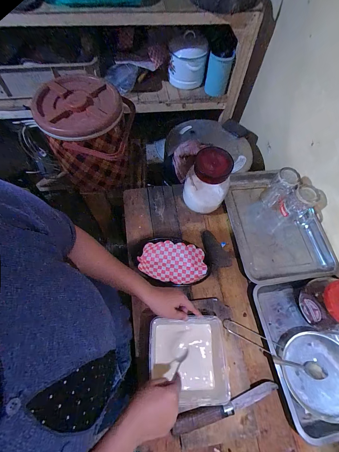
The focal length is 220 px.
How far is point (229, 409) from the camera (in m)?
0.500
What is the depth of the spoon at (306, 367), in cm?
54.9
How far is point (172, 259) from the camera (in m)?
0.626
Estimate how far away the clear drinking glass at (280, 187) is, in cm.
72.7
